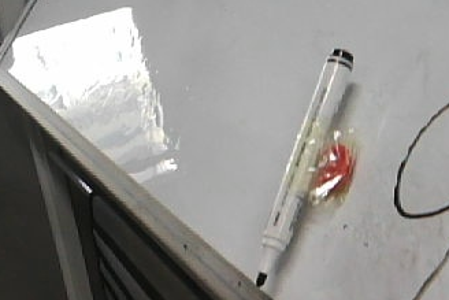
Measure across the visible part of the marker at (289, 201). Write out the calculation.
True size ≈ 13.3 cm
Edges: (259, 286), (343, 51)
Size in the image = √((343 − 259)² + (286 − 51)²) = 250 px
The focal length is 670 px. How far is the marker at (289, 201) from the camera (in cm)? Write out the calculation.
Depth = focal length × true size ÷ size in the image = 670 × 13.3 ÷ 250 = 35.6 cm
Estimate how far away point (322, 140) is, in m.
0.360
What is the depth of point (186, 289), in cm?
49.0
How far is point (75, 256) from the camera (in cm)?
103.8
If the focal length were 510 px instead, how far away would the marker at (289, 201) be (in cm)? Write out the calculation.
Depth = focal length × true size ÷ size in the image = 510 × 13.3 ÷ 250 = 27.1 cm
